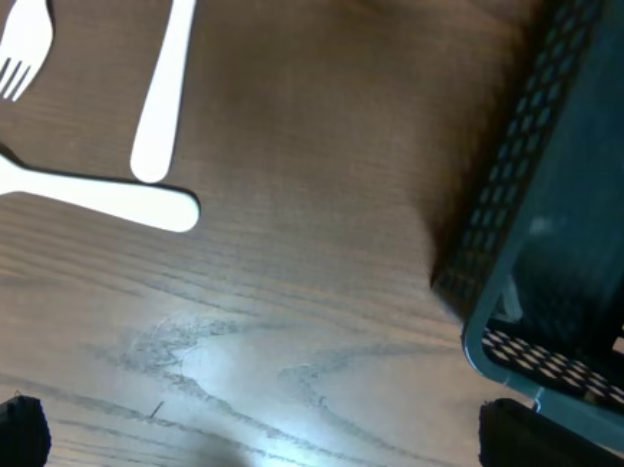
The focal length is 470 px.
Question: In which direction and by how much should the end effector translate sideways to align with the white plastic fork seen at (26, 43)? A rough figure will do. Reply in plain English.
Answer: Roughly 13 centimeters left for the white plastic fork seen at (26, 43).

Question: gap between jaw tips and the white handle seen at (157, 206)? A rough figure will do. Answer in a sentence.
Answer: The fingertips are 19 centimeters from the white handle seen at (157, 206).

Question: Whether the dark basket seen at (574, 284) is to the gripper's right.
Answer: Yes.

Question: Project the fingertip-to-white plastic fork seen at (26, 43) vector onto the approach axis: how long is it? A rough figure will do. Tell me briefly.
Answer: Estimated 21 centimeters.

Question: Estimate how much forward motion is left before the fingertips draw even with the dark basket seen at (574, 284). A rough figure will do. Tell me briefly.
Answer: Roughly 17 centimeters.

